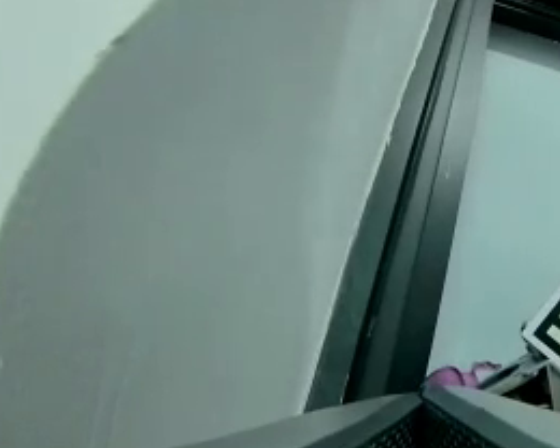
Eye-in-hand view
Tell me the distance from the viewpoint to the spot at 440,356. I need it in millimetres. approximately 316 mm
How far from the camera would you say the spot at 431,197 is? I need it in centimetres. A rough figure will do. approximately 31 cm
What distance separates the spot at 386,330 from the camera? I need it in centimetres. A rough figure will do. approximately 28 cm
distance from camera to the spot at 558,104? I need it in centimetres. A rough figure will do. approximately 40 cm
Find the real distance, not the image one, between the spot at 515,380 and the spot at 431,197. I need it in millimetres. approximately 200 mm
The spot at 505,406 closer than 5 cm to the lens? no
